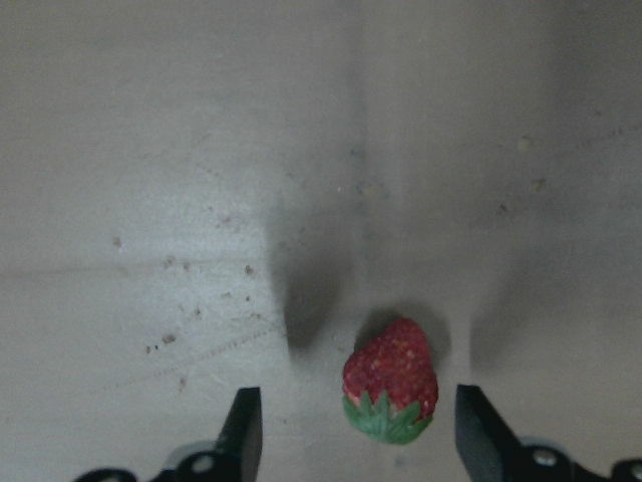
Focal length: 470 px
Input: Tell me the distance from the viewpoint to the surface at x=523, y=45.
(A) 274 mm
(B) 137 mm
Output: B
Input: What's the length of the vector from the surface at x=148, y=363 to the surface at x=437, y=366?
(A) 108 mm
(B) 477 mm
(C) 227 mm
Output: A
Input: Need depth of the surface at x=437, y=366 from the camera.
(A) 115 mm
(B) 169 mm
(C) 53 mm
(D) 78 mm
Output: B
